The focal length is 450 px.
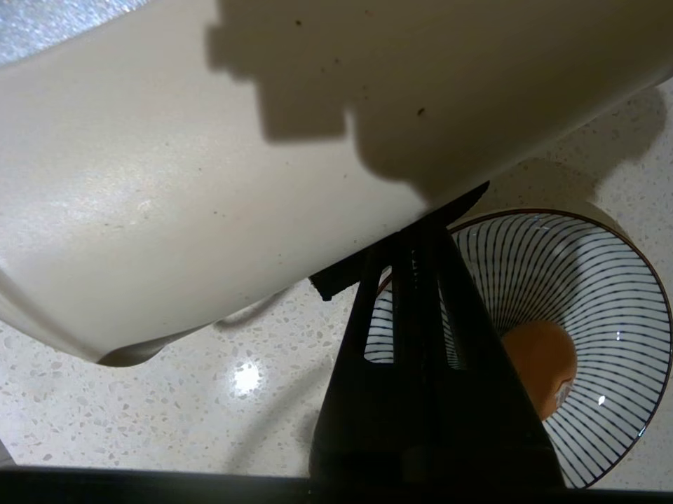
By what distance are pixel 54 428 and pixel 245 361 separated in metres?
0.107

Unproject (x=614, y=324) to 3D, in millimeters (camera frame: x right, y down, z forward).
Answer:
(155, 41, 240)

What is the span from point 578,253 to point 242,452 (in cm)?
21.6

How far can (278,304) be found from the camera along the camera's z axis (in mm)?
240

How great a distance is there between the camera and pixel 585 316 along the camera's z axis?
0.242 m

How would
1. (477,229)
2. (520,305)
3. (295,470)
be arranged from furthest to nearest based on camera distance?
(295,470), (520,305), (477,229)

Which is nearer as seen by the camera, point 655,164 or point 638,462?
point 655,164

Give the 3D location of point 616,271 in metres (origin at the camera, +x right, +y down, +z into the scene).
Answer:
(0.146, 0.010, 0.224)

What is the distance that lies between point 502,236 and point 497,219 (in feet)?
0.053

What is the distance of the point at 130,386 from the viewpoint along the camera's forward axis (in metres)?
0.245

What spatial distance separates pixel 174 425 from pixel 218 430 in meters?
0.024

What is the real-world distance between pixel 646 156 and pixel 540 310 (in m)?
0.102

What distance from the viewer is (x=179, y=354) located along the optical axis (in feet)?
0.793

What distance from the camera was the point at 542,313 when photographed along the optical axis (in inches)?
9.42

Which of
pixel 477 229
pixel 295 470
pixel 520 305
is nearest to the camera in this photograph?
pixel 477 229

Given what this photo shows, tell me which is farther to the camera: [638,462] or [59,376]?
[638,462]

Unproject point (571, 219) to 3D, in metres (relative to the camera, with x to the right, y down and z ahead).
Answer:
(0.113, -0.016, 0.208)

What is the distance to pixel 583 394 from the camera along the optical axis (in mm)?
254

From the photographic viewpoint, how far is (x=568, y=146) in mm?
228

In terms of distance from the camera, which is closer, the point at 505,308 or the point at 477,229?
the point at 477,229

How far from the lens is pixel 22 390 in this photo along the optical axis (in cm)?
24.1

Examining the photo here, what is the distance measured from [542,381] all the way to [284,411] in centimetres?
14.0

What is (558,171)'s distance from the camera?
232mm
